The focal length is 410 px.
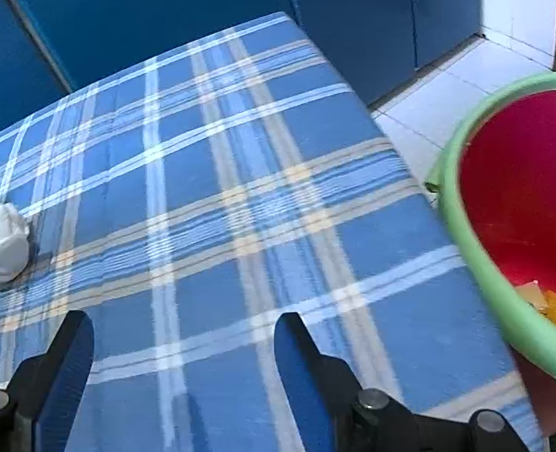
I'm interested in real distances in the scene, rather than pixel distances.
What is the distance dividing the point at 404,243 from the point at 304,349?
108 millimetres

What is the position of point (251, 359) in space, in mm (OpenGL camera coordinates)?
(-10, -58, -174)

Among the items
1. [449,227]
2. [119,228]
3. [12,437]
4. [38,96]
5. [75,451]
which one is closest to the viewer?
[12,437]

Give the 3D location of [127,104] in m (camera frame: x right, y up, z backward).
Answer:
(-0.133, 0.110, -0.341)

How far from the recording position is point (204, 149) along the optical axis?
0.889 feet

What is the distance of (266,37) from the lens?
0.36 meters

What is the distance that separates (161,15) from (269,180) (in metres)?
0.54

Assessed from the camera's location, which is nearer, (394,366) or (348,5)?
(394,366)

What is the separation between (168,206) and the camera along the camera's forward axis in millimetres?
245

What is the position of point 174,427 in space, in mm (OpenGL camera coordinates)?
(-41, -88, -159)

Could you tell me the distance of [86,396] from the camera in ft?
0.57

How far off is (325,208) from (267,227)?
0.03 metres

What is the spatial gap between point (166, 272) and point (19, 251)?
0.10 m

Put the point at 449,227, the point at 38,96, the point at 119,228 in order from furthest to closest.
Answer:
the point at 38,96 > the point at 119,228 > the point at 449,227

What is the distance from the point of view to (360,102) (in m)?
0.27

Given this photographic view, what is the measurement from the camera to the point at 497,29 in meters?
1.15

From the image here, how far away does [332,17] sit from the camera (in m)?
0.83

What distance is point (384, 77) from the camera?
104.4 centimetres

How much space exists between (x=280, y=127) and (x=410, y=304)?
147 mm

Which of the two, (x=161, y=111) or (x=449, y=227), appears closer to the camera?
(x=449, y=227)

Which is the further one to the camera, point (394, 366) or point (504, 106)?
point (504, 106)

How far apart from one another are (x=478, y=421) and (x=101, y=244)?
22.6cm

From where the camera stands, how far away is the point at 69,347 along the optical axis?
9.4 centimetres
